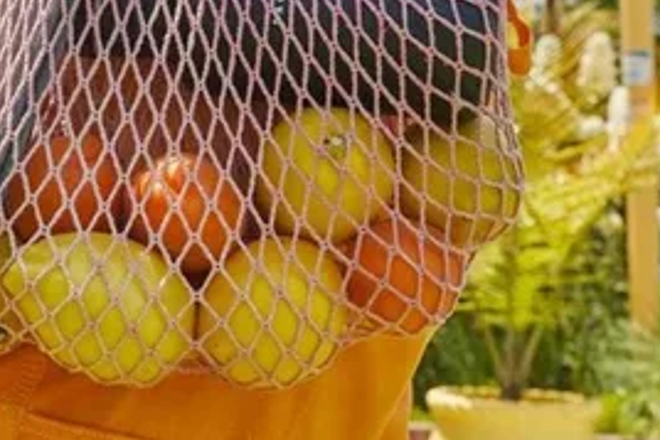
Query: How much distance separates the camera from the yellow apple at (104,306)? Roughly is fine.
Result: Around 132cm.
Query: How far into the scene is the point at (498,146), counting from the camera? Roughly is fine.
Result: Around 139cm.
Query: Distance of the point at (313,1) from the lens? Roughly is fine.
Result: Around 135cm.
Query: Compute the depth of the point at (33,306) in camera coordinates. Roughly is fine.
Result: Around 134cm.
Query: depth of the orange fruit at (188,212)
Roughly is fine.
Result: Around 134cm.
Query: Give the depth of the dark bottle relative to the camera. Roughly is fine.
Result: Around 134cm.
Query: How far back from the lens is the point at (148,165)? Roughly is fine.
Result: Around 137cm.
